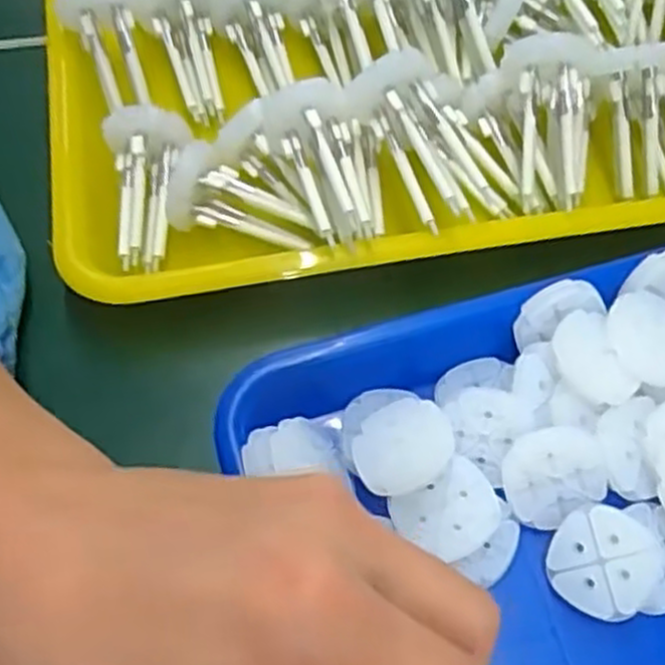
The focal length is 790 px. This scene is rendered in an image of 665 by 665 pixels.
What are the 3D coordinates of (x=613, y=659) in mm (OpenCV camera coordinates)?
(94, 110, 253)

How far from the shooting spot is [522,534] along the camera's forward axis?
0.877 ft

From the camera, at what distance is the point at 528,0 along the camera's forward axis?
1.169 feet

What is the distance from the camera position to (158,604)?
0.165 m

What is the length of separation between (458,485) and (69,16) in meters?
0.265

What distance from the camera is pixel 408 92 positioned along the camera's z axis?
0.314 metres

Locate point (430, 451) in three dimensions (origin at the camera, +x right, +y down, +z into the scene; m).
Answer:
(0.034, 0.041, 0.269)

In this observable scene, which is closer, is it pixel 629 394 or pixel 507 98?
pixel 629 394

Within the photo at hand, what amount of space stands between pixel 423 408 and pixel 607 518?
0.237 feet

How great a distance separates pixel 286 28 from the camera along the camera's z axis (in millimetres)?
391

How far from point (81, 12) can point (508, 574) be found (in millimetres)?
292

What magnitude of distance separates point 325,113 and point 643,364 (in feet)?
0.508

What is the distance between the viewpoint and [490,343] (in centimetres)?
29.6

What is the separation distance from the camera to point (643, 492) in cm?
26.8

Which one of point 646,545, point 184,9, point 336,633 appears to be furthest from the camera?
point 184,9

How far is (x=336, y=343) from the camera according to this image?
28.6cm

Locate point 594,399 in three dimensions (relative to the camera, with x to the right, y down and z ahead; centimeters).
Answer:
(9.2, 2.4, 27.3)

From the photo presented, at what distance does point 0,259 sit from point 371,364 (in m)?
0.150

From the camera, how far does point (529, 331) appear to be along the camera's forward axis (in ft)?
0.948

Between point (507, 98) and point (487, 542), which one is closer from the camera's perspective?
point (487, 542)

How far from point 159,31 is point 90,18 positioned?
3.5 centimetres

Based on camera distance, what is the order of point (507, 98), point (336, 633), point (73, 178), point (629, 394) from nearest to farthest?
point (336, 633), point (629, 394), point (507, 98), point (73, 178)
